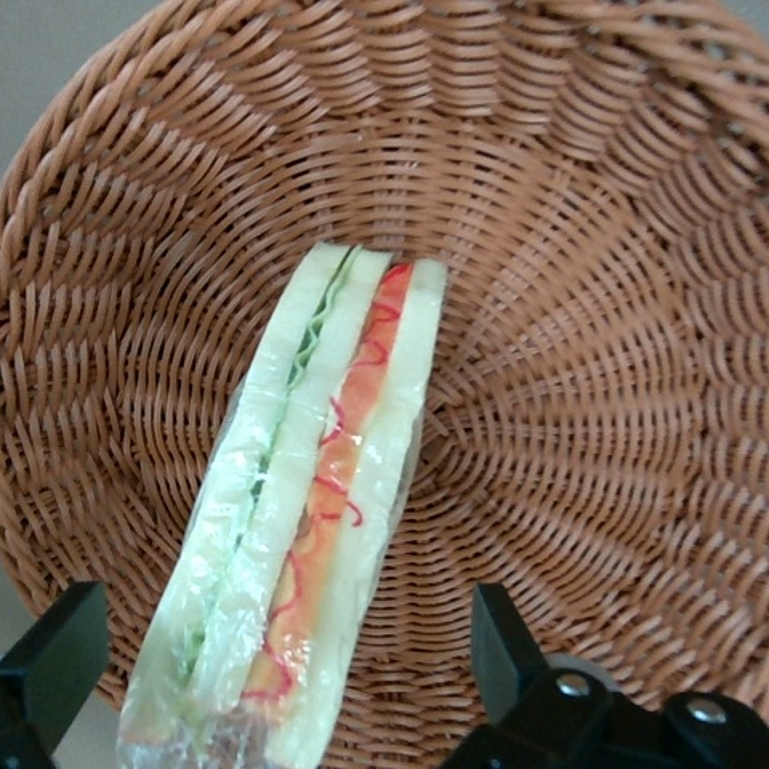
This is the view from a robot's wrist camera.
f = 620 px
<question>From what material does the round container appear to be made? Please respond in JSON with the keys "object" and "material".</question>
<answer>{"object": "round container", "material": "woven wicker or a wicker-like material"}</answer>
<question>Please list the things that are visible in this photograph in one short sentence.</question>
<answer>A wrapped sandwich, a brown woven basket and the black jaws of a gripper are visible.</answer>
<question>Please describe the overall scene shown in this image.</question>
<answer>The image looks down into a round, brown woven basket resting on a greyish surface. A sandwich in clear plastic wrapping, with green and orange-red layers between pale slices, lies in the basket. The black jaws of a gripper are visible along the lower edge of the image, on either side of the sandwich.</answer>
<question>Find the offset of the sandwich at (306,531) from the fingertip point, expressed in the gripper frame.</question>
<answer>0.4 cm right, 2.0 cm up, 0.7 cm back</answer>
